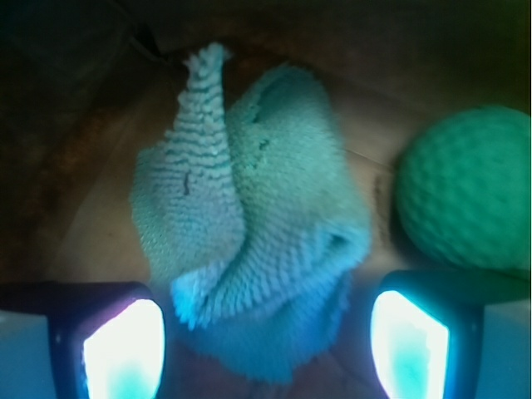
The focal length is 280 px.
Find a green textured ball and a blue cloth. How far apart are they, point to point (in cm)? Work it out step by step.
Green textured ball: at (465, 187), depth ≈ 5.6 cm
Blue cloth: at (253, 216), depth ≈ 6.0 cm
Offset across the image ≈ 4.6 cm
Depth offset = 6.0 − 5.6 = 0.4 cm
Total distance = √(offset across the image² + depth offset²) = √(4.6² + 0.4²) = 4.6 cm
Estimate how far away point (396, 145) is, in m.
0.084
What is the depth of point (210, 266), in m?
0.063
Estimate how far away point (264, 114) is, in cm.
7.0
